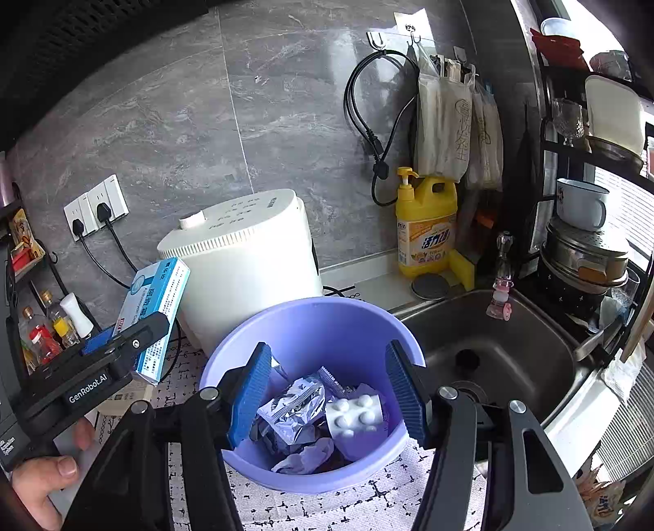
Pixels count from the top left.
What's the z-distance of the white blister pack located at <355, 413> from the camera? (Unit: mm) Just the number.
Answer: 217
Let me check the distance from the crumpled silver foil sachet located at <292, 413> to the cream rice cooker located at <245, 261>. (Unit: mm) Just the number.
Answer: 162
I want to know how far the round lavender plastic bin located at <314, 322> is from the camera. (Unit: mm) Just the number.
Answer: 279
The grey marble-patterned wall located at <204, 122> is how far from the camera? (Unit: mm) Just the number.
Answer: 343
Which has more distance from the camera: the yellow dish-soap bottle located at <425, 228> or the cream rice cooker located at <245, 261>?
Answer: yellow dish-soap bottle
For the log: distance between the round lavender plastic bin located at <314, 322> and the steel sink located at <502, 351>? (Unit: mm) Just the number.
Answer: 478
